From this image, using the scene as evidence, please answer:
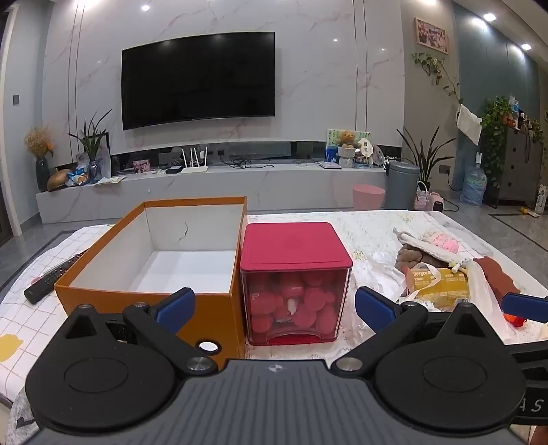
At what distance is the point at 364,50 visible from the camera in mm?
1634

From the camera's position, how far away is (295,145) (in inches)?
77.34

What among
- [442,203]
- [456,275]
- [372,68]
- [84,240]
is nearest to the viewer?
[456,275]

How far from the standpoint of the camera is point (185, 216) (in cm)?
47.4

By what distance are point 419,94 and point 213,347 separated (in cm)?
247.6

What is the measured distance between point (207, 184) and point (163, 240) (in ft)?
4.303

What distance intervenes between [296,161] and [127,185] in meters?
1.318

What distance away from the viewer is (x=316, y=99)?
1.792 meters

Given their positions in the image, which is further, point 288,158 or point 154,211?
point 288,158

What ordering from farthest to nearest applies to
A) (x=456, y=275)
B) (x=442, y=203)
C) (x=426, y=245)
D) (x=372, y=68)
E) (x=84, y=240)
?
(x=372, y=68) → (x=442, y=203) → (x=84, y=240) → (x=426, y=245) → (x=456, y=275)

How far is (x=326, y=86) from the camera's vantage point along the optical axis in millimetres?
1752

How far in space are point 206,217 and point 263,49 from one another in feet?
5.372

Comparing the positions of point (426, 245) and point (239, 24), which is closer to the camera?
point (426, 245)

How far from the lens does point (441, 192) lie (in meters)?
2.228

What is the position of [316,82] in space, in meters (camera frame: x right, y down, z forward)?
(0.311, -1.142, 1.730)

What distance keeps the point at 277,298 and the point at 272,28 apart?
2.037m

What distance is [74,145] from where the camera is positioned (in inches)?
65.13

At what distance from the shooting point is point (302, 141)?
192.1cm

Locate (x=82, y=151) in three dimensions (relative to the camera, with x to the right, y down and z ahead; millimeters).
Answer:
(-1702, -689, 1690)

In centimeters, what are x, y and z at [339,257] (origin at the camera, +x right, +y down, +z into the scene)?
(6.8, 3.0, 26.8)

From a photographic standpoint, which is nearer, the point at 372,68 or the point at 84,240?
the point at 84,240

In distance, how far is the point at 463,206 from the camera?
204.2cm

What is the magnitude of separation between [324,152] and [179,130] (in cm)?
117.1
